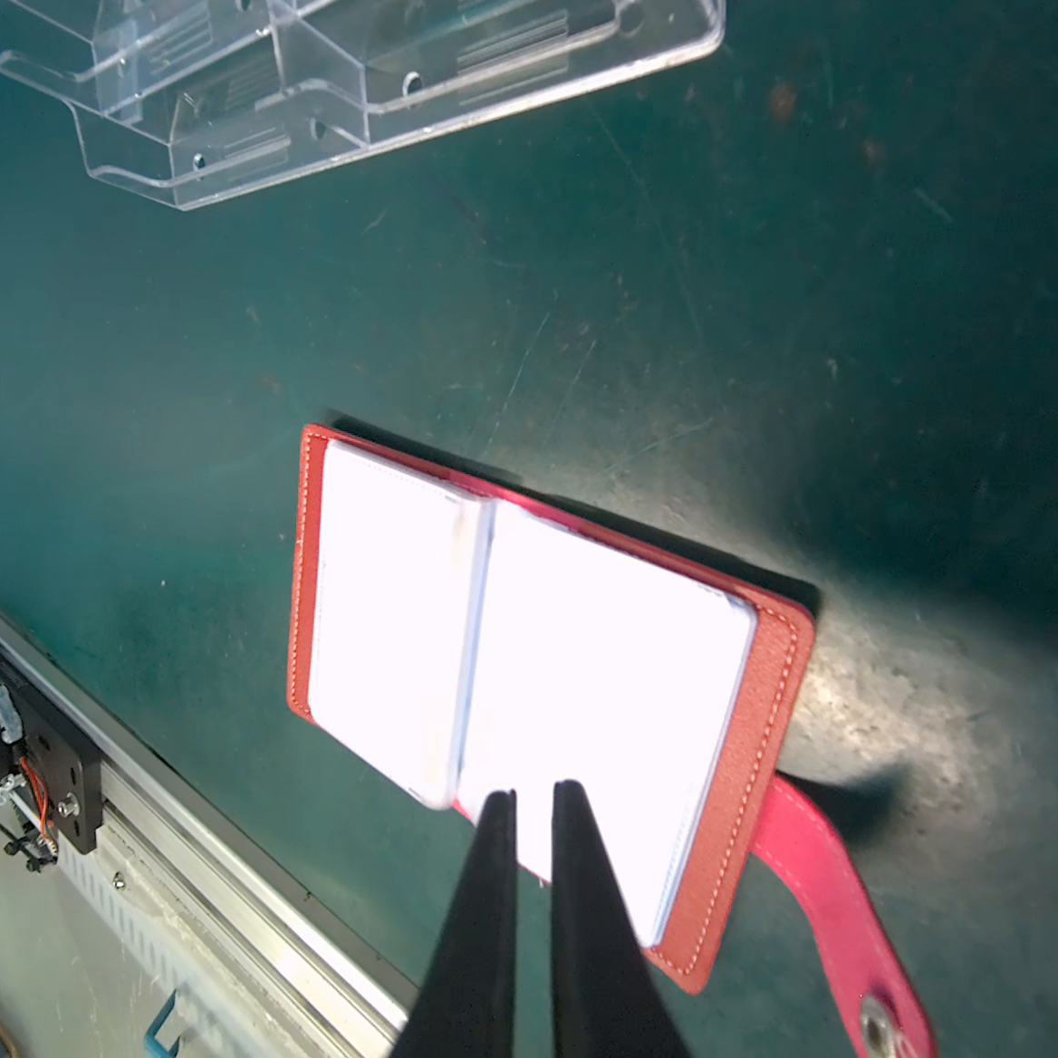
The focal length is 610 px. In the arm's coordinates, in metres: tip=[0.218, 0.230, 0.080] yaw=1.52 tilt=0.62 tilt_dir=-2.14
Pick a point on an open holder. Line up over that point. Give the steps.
Open holder: pixel (758, 724)
Going straight down, the gripper lands at: (649, 672)
Error right in the picture ≈ 0.025 m
Error up in the picture ≈ -0.006 m
Picture right, in the arm's axes = (cos(yaw), sin(yaw)) = (cos(1.52), sin(1.52)) = (0.051, 0.999)
Picture up, in the arm's axes = (-sin(yaw), cos(yaw)) = (-0.999, 0.051)
Move = error right × picture right + error up × picture up = 0.025 × (0.051, 0.999) + (-0.006) × (-0.999, 0.051) = (0.007, 0.025) m
Goal = tip + move = (0.218, 0.230) + (0.007, 0.025) = (0.225, 0.255) m
Length of the move = √(0.007² + 0.025²) = 0.026 m
Lined up before the move (within 0.02 m)? 0.026 ≥ 0.02, so no
